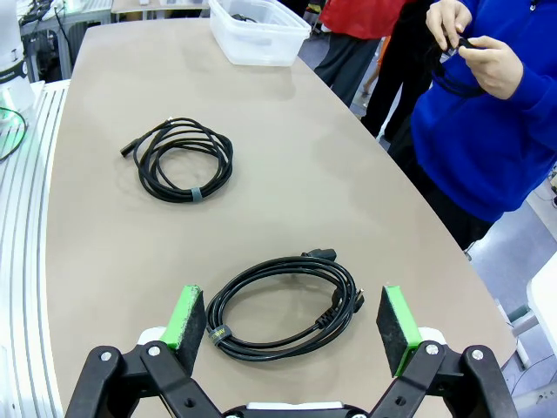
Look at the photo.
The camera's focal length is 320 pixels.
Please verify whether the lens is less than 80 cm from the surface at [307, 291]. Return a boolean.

true

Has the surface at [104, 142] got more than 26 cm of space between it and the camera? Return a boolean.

true

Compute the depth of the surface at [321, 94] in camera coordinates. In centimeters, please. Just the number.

69.1

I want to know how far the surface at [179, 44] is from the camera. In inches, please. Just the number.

28.5

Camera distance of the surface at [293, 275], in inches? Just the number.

14.8

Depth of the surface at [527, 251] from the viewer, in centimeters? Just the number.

201.0

